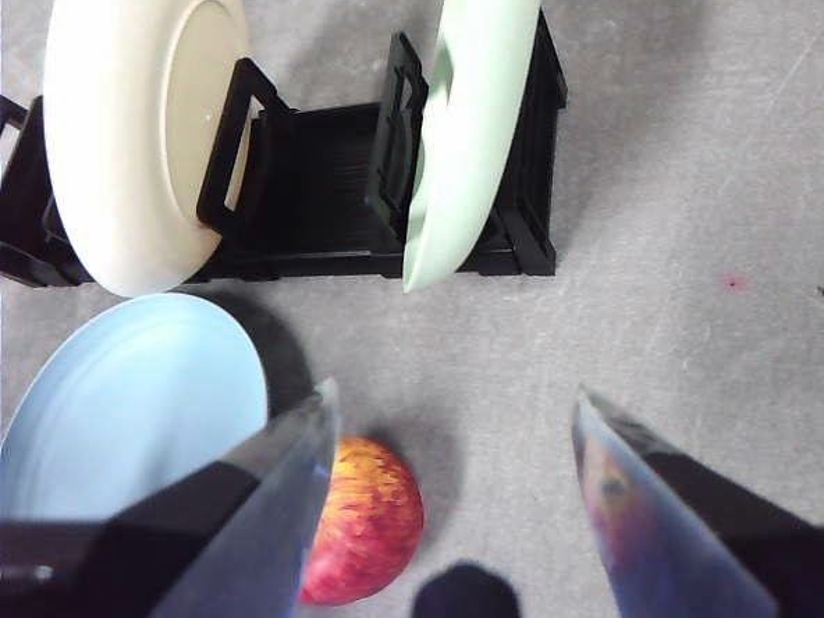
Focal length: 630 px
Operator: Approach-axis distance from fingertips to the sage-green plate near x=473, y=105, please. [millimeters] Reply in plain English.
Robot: Approximately 86 millimeters.
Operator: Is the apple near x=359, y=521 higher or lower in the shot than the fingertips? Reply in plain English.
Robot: In the shot, the apple near x=359, y=521 appears lower than the fingertips.
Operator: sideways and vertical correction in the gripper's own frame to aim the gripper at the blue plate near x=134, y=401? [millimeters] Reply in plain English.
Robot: The in-plane displacement from the gripper axis to the blue plate near x=134, y=401 amounts to 203 millimeters to the left and 143 millimeters down.
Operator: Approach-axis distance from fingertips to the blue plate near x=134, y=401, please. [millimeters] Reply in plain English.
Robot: Approximately 230 millimeters.
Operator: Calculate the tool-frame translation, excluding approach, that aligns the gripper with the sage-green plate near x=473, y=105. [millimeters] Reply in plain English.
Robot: Shift 6 millimeters to the right and 53 millimeters up.
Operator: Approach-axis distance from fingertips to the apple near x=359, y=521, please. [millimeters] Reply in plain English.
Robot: Approximately 90 millimeters.
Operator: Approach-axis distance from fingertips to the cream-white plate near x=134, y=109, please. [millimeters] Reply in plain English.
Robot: Approximately 151 millimeters.
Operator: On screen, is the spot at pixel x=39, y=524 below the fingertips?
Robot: Yes.
